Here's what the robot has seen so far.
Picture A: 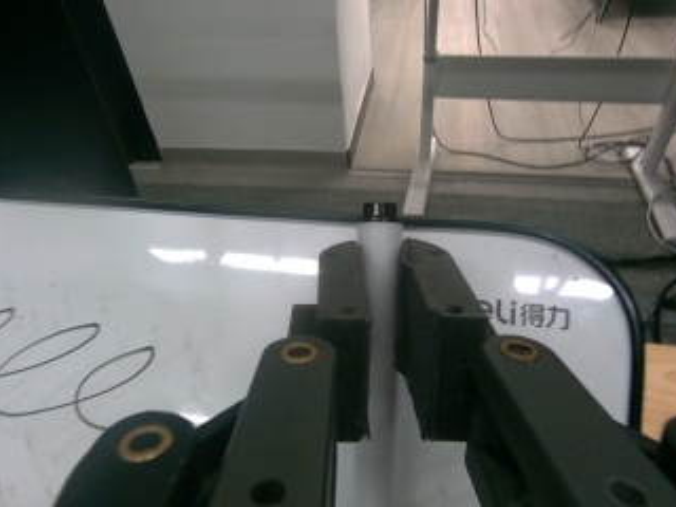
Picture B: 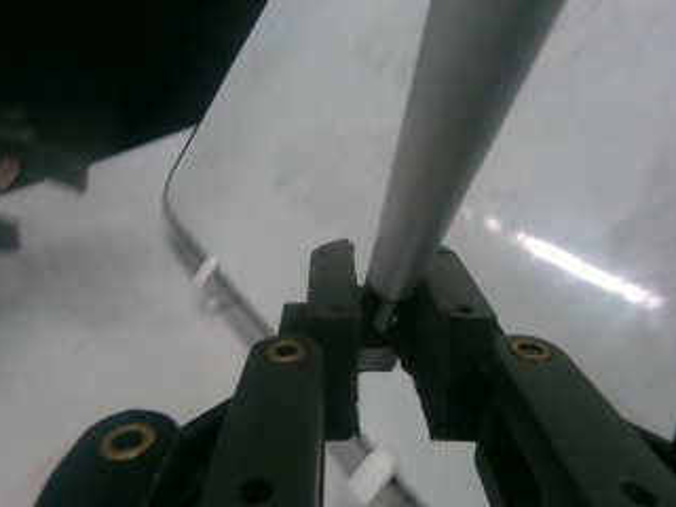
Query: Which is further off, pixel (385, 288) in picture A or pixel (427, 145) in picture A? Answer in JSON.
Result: {"estimate": "pixel (427, 145) in picture A"}
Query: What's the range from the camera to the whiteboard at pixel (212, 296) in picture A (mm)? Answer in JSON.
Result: {"estimate_mm": 130}
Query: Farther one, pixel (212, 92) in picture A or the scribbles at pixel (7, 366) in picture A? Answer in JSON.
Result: {"estimate": "pixel (212, 92) in picture A"}
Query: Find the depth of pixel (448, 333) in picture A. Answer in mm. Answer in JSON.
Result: {"estimate_mm": 76}
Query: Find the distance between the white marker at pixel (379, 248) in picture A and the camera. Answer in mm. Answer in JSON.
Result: {"estimate_mm": 98}
